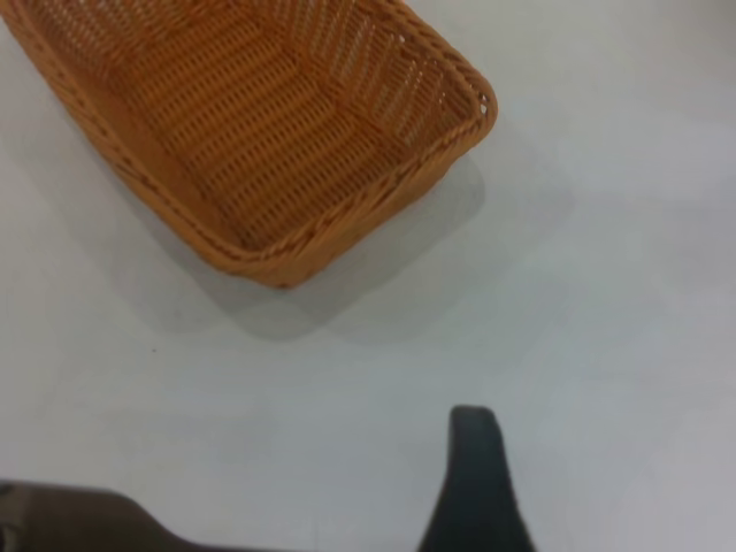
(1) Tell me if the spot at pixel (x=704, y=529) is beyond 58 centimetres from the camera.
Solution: No.
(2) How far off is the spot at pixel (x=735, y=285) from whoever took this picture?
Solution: Approximately 45.9 centimetres.
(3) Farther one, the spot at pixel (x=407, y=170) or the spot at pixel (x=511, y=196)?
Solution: The spot at pixel (x=511, y=196).
